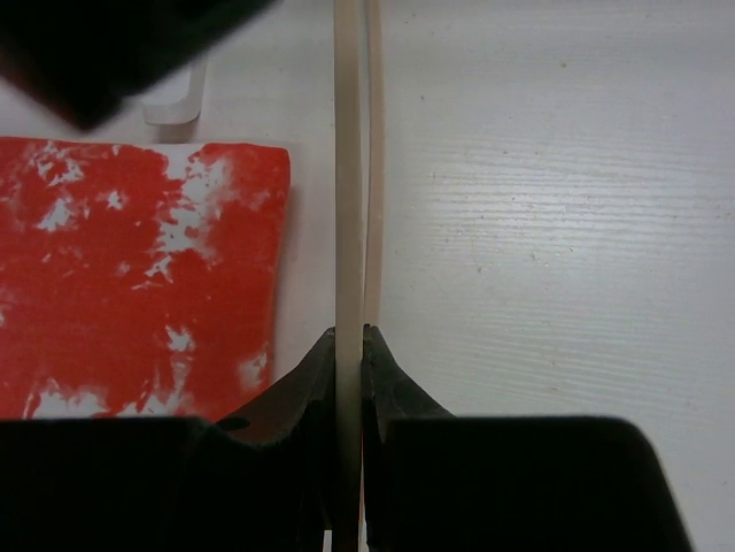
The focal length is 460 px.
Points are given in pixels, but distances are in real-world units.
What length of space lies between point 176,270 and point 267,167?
0.08 meters

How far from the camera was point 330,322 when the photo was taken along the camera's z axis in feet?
0.92

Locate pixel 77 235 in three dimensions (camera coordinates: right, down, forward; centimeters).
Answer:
(-17.1, -2.6, 26.2)

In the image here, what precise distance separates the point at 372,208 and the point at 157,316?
0.453 feet

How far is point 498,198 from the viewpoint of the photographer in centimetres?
27.1

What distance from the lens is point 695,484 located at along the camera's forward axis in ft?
0.77

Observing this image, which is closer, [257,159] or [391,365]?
[391,365]

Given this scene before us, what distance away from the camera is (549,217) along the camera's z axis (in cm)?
26.4

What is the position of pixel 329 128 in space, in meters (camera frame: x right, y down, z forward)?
(-0.027, -0.099, 0.296)

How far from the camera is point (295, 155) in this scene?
29.8 cm

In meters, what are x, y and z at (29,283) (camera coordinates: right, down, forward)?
(-0.198, 0.002, 0.261)

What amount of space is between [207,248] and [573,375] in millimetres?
214

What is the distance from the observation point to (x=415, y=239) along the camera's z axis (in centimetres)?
27.7

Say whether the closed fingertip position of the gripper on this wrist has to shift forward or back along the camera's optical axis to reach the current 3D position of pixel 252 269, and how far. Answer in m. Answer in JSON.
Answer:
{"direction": "forward", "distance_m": 0.099}

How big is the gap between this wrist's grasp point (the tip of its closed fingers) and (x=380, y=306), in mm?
127

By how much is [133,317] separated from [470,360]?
7.40 inches

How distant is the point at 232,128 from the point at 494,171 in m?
0.18

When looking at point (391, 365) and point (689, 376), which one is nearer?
point (391, 365)

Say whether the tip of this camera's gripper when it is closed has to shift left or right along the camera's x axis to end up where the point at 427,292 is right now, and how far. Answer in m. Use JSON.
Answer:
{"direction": "right", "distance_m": 0.040}

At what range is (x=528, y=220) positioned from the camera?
26.6 cm

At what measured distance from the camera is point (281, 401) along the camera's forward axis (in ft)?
0.28

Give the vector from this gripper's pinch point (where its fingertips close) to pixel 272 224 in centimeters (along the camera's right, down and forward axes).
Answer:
(-4.9, -5.0, 10.5)

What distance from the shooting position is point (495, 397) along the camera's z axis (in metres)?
0.26

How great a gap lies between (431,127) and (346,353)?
208 millimetres

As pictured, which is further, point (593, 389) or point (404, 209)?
point (404, 209)
